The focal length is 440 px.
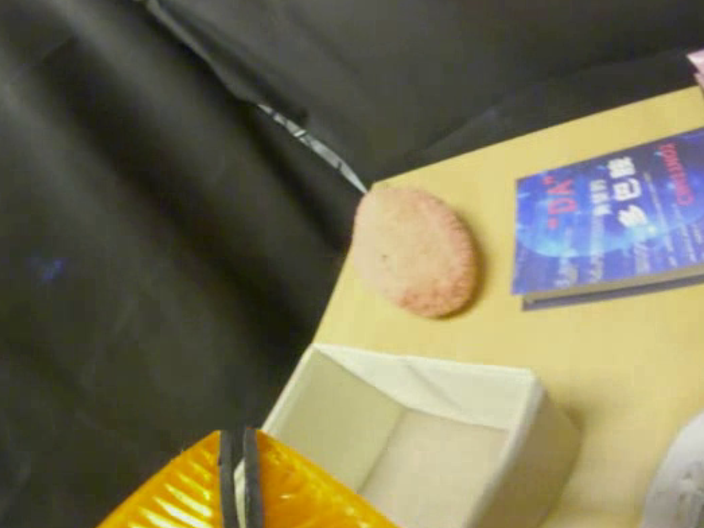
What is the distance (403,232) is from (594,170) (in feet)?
0.815

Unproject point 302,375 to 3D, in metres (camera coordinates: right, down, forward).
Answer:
(-0.039, 0.109, 0.365)

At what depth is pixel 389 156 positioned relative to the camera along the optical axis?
812 mm

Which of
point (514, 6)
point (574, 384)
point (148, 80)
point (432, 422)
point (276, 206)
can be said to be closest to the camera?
point (574, 384)

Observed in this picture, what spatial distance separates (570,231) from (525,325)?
122 mm

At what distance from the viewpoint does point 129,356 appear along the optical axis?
567mm

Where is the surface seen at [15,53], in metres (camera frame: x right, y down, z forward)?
(-0.494, -0.392, 0.462)

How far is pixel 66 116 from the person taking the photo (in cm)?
52.3

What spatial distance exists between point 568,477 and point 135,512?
36.7 centimetres

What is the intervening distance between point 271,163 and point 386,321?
1.275ft

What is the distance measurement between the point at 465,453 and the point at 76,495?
54.9 centimetres

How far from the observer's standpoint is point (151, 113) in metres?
0.624

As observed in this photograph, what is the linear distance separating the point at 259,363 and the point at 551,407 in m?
0.556

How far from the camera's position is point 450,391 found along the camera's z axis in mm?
322

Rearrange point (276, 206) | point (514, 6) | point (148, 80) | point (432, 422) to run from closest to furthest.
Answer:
point (432, 422), point (514, 6), point (148, 80), point (276, 206)

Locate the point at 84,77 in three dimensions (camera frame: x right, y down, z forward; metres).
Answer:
(-0.403, -0.350, 0.547)

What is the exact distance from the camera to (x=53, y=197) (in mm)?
507

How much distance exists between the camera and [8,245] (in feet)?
1.506

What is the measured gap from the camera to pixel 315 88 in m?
0.710

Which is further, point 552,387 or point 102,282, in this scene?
point 102,282

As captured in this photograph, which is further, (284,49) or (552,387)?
(284,49)

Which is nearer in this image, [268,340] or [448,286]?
[448,286]

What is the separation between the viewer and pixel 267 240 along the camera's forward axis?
753 millimetres
